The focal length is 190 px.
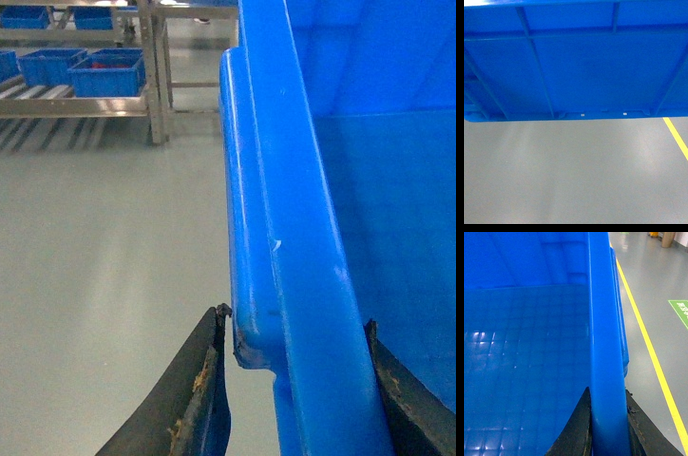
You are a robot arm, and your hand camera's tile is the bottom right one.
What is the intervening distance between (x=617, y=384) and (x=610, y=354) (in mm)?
16

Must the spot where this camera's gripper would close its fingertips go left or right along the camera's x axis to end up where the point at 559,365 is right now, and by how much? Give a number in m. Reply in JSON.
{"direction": "left", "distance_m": 0.037}

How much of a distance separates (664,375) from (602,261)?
1540 mm

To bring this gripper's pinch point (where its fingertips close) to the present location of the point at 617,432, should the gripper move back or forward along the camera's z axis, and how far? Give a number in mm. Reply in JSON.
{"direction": "back", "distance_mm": 29}

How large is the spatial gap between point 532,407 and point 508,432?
3.9cm

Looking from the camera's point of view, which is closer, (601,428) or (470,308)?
(601,428)

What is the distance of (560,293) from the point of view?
30.3 centimetres

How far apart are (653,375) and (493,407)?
1.43 metres

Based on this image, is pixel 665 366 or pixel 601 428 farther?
pixel 665 366

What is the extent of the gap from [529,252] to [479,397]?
21.2cm

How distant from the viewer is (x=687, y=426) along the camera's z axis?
1127mm

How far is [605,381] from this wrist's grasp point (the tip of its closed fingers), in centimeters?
1.9

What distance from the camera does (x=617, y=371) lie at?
0.280 ft

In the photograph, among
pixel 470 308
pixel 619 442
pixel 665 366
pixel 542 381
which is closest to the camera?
pixel 619 442

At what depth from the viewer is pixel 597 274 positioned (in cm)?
11.5

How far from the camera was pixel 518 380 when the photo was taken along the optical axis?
0.26 m

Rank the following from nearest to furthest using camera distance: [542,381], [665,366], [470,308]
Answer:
1. [542,381]
2. [470,308]
3. [665,366]

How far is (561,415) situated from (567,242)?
0.734 ft

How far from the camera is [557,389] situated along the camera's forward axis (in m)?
0.24

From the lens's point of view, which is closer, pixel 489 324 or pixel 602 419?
pixel 602 419

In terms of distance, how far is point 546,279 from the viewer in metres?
0.31

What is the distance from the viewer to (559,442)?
0.215ft

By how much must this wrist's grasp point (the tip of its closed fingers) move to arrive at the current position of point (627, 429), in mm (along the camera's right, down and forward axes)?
(7, 11, -25)

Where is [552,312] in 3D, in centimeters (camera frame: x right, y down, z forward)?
(-3.6, -4.7, 28.9)

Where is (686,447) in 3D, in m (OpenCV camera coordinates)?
(0.629, 0.594, 1.022)

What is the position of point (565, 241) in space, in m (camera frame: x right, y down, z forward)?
(-0.014, -0.136, 0.250)

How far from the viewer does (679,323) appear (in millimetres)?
2007
